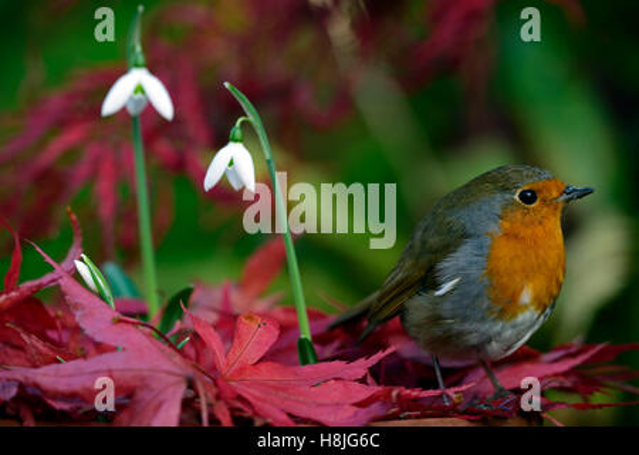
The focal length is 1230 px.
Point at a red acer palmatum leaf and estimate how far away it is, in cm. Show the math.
Position in the image: (288, 380)
Opposite edges: (193, 326), (379, 414)
Span in the image = √((379 − 193)² + (414 − 326)²) = 206 px
Real span ≈ 7.2 cm
Depth = focal length × real span ÷ span in the image = 1230 × 7.2 ÷ 206 = 43.0 cm
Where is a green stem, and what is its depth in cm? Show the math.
Position in the image: (284, 222)
Opposite edges: (227, 83), (315, 361)
Span in the image = √((315 − 227)² + (361 − 83)²) = 292 px
Real span ≈ 11.3 cm
Depth = focal length × real span ÷ span in the image = 1230 × 11.3 ÷ 292 = 47.6 cm
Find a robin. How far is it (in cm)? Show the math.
Position in the image: (480, 268)
Opposite edges: (415, 339), (560, 182)
Span in the image = √((560 − 415)² + (339 − 182)²) = 214 px
Real span ≈ 9.2 cm
Depth = focal length × real span ÷ span in the image = 1230 × 9.2 ÷ 214 = 52.9 cm
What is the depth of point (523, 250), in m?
0.527
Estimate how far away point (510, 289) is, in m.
0.523
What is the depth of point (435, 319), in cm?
52.7
